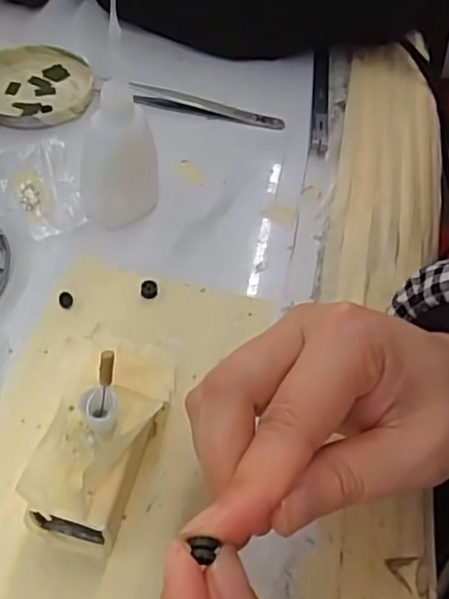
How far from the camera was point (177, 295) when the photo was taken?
1.060ft

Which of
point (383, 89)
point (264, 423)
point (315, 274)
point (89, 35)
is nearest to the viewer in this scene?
point (264, 423)

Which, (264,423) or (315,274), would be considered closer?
(264,423)

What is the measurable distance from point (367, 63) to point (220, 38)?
0.354ft

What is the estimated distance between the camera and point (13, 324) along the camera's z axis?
302 mm

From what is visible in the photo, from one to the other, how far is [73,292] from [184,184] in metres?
0.10

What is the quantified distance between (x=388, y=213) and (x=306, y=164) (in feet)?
0.21

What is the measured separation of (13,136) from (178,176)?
4.27 inches

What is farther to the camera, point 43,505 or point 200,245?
point 200,245

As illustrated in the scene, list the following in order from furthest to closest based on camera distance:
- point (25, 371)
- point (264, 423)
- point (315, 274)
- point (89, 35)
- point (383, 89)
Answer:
point (89, 35) > point (383, 89) > point (315, 274) > point (25, 371) > point (264, 423)

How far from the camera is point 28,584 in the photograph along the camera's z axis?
0.769 ft

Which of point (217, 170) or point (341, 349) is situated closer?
point (341, 349)

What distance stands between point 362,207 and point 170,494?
19.9 centimetres

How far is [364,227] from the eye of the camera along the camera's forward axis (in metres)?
0.36

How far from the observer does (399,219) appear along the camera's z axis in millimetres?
363

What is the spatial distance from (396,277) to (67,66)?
0.27 metres

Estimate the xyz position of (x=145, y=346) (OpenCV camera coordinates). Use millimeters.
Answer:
(-34, 20, 265)

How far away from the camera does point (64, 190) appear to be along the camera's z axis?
34.8 centimetres

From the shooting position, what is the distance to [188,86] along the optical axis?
1.419ft

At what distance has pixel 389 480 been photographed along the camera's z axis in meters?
0.20

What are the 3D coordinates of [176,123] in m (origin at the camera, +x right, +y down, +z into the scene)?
(-0.032, -0.117, 0.408)

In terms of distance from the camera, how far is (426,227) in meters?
0.37

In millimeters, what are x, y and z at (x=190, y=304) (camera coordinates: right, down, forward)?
(-18, 3, 321)
